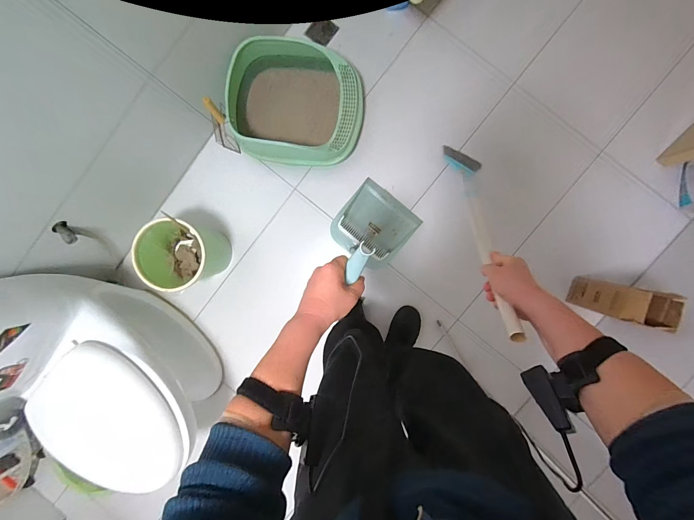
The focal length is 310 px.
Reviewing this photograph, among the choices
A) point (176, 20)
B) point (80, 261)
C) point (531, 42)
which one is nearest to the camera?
point (176, 20)

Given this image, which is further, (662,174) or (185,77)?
(662,174)

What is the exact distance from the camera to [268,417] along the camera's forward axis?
11.99 inches

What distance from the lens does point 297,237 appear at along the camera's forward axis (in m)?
1.290

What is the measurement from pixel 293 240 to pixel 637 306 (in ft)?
3.747

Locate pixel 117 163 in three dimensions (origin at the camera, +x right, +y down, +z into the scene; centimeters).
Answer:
(-72.8, -30.7, 99.4)

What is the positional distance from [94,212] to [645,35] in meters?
2.007

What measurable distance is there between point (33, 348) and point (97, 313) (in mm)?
157

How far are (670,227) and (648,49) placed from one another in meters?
0.645

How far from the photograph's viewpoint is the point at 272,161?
1.204m

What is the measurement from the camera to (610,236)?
1.192 m

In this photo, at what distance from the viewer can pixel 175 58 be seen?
0.943 m

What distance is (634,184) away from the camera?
1.164 metres

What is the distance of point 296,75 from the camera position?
1.165 meters

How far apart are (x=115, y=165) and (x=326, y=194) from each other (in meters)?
0.707

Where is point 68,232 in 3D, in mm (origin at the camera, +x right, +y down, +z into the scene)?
(-867, -86, 972)

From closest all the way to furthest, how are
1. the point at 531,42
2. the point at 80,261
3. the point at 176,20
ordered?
1. the point at 176,20
2. the point at 80,261
3. the point at 531,42

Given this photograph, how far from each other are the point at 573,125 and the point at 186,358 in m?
1.629

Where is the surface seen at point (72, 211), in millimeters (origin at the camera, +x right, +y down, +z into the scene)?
(-837, -148, 954)

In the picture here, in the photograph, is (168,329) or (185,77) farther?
(168,329)

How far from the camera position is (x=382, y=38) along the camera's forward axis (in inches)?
46.54

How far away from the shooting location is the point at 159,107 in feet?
3.259

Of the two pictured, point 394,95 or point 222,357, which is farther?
point 222,357
